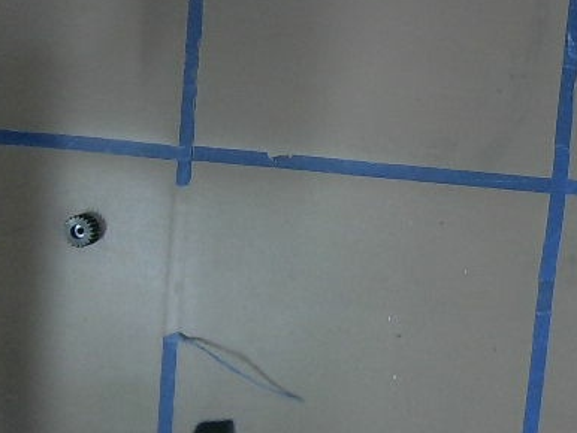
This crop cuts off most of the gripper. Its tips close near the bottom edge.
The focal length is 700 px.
the small black toothed bearing gear located at (84,227) depth ... 18.1 inches
sideways alignment to the small black toothed bearing gear located at (84,227) ... 8.5 inches to the left
